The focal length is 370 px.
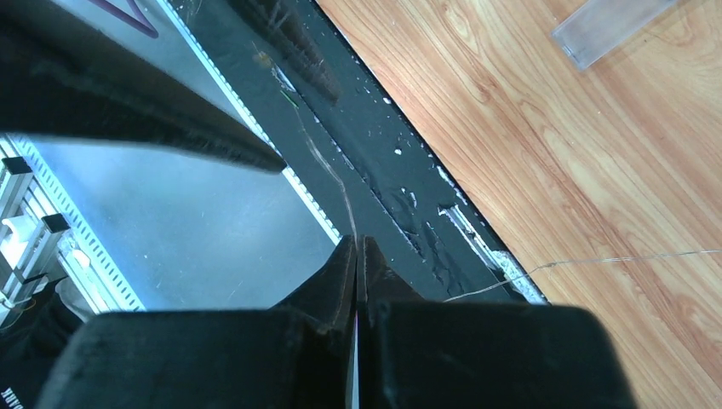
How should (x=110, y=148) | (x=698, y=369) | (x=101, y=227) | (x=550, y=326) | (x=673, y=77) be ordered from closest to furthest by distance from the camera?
1. (x=550, y=326)
2. (x=673, y=77)
3. (x=698, y=369)
4. (x=110, y=148)
5. (x=101, y=227)

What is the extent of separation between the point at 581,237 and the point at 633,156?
6.6 cm

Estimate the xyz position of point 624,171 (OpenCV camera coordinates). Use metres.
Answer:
(0.186, -0.021, 0.252)

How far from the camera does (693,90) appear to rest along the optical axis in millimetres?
227

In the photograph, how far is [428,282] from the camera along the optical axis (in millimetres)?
327

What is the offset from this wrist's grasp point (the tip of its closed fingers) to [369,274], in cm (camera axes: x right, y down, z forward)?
(0.9, 0.2, -4.8)

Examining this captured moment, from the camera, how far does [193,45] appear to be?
0.379m

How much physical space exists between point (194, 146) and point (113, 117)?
1.7cm

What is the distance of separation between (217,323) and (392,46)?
0.989 feet

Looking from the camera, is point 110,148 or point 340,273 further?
point 110,148

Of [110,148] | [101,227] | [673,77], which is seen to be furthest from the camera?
[101,227]

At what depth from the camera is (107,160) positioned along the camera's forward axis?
486 millimetres

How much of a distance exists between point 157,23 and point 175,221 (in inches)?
8.95

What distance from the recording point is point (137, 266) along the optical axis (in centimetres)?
51.0

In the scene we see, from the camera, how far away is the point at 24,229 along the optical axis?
59.5cm

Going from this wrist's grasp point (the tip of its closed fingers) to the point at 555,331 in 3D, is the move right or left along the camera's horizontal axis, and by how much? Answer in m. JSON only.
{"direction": "right", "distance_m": 0.024}

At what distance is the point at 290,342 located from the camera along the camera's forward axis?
0.037 metres

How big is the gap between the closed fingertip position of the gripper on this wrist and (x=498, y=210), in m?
0.187

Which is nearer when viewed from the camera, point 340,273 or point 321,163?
point 340,273

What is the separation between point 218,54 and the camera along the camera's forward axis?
36.5 cm

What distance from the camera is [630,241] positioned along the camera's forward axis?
0.851 feet

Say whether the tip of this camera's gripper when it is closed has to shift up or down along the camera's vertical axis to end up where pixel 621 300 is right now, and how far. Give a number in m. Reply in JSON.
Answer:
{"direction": "down", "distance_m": 0.055}

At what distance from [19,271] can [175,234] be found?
37.8 centimetres

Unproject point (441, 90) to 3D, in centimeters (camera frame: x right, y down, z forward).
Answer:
(6.7, -8.9, 29.0)

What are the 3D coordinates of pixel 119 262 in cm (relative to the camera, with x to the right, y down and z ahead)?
(-34.6, 8.6, 52.7)

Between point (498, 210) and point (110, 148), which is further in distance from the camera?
point (110, 148)

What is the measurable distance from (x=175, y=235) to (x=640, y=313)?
48.1cm
